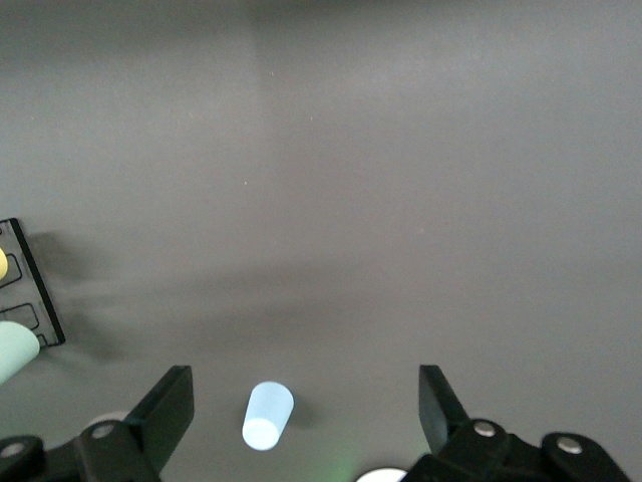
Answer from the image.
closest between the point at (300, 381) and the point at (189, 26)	the point at (189, 26)
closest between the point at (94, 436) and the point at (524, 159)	the point at (94, 436)
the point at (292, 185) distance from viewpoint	57 cm
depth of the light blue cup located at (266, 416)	59 cm
